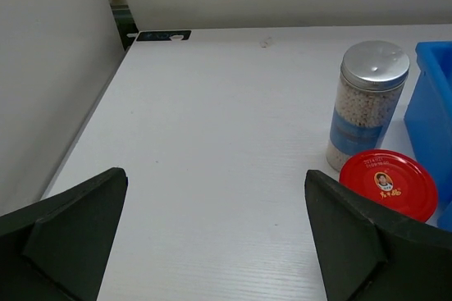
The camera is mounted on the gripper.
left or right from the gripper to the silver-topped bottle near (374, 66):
Right
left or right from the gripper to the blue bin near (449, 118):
Right
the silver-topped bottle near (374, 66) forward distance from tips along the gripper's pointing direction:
155 millimeters
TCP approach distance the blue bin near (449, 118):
121 millimeters
